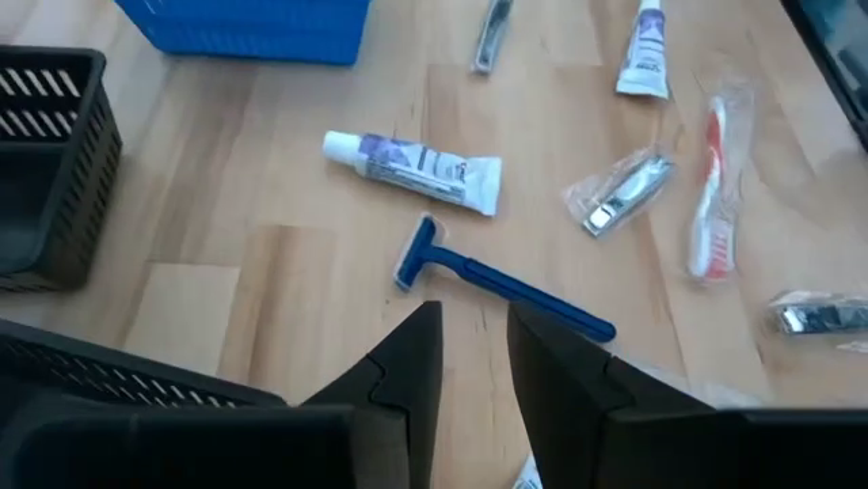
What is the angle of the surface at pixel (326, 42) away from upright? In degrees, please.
approx. 5 deg
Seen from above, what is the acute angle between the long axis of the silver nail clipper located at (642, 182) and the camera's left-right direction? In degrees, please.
approx. 41 deg
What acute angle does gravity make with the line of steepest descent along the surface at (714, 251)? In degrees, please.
approx. 85 deg
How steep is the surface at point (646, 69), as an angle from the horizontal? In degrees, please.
approx. 16 deg
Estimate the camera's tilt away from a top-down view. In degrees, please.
approx. 29 deg
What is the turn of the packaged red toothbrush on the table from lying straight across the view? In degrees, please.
approx. 67 deg
